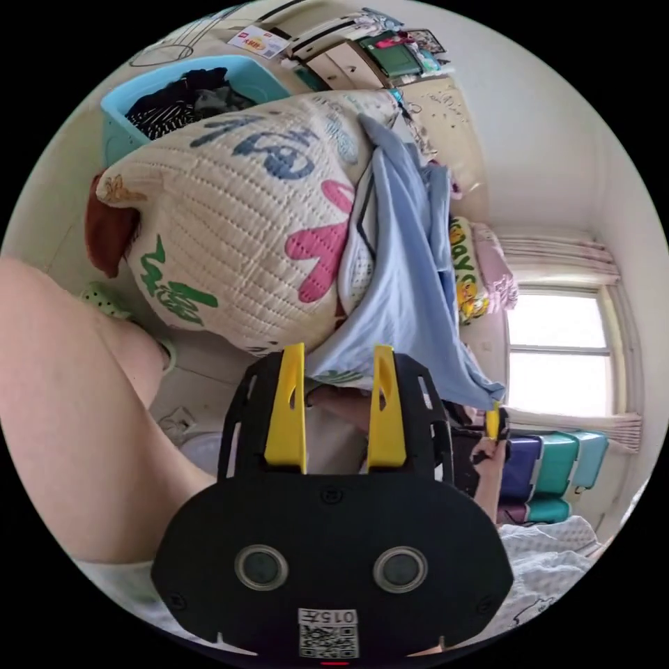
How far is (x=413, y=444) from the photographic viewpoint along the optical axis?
65 millimetres

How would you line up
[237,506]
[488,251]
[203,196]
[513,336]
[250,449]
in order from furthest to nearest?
1. [513,336]
2. [488,251]
3. [203,196]
4. [250,449]
5. [237,506]

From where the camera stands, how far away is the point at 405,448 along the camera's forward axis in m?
0.06

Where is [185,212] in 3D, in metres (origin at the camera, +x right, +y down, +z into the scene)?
(-0.113, -0.096, 0.100)

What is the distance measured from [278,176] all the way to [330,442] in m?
1.12

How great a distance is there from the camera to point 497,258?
1.15 metres

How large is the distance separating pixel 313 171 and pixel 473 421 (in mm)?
1279

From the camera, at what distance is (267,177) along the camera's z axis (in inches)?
3.89

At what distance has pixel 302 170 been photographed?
11.1 centimetres

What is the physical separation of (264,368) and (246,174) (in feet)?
0.41

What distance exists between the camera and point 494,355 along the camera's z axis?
1537mm

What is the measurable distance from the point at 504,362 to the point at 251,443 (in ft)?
7.19

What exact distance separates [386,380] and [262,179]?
5.76 inches

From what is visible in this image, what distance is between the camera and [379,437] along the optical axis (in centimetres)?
6.8

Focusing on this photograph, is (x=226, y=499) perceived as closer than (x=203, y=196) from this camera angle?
Yes

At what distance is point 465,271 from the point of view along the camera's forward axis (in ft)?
4.29

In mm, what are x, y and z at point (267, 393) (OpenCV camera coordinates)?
(-31, 23, 83)

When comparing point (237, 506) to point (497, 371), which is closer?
point (237, 506)

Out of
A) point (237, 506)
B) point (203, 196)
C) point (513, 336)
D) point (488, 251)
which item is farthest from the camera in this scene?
point (513, 336)

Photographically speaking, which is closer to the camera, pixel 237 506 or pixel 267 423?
pixel 237 506

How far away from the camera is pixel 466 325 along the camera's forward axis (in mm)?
1750

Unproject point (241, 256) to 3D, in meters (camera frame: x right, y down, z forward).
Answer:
(-0.071, -0.063, 0.129)

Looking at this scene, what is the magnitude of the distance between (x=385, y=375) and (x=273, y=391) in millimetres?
54
